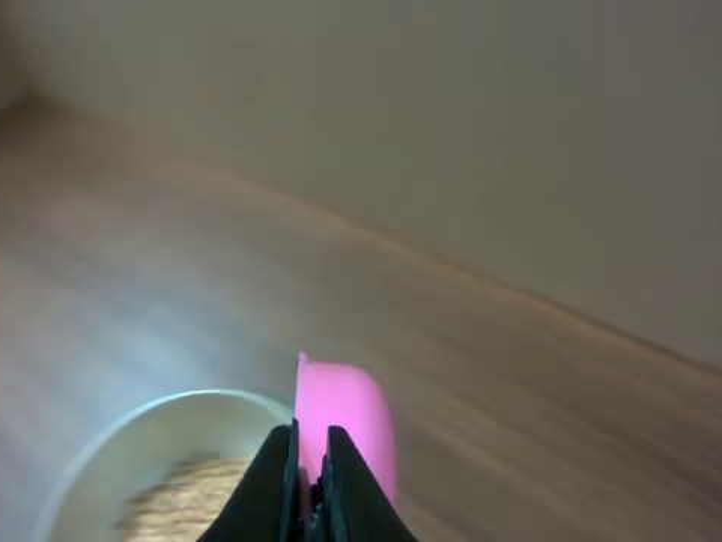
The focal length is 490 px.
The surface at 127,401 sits 0.411 meters from the camera.
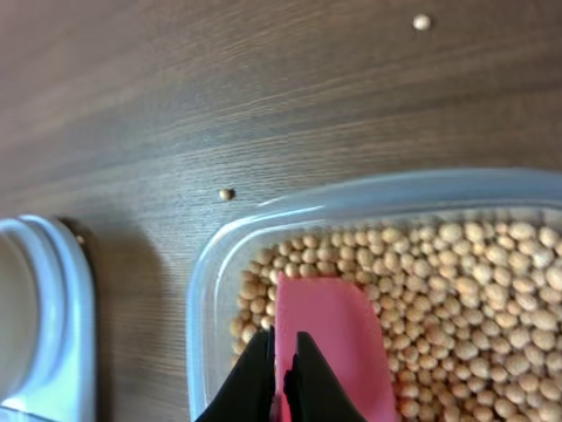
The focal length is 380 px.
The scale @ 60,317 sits 0.274 meters from the camera.
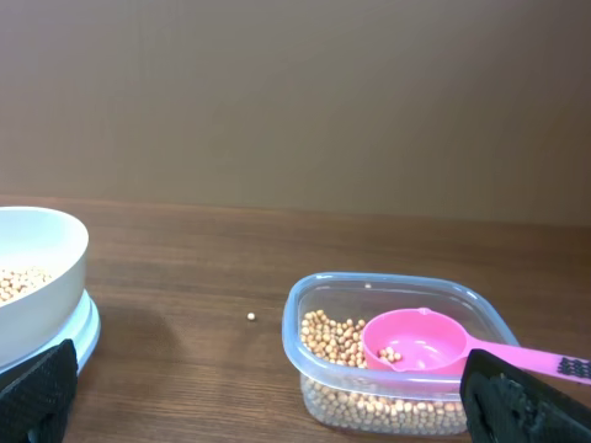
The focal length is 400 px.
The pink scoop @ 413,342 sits 0.320 meters from the camera.
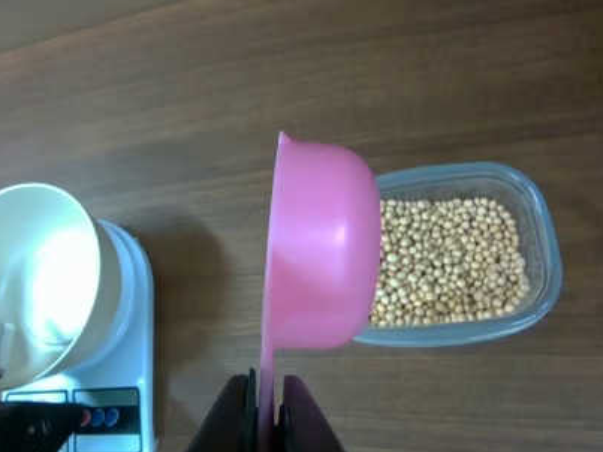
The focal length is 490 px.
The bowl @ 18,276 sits 0.439 meters from the camera.
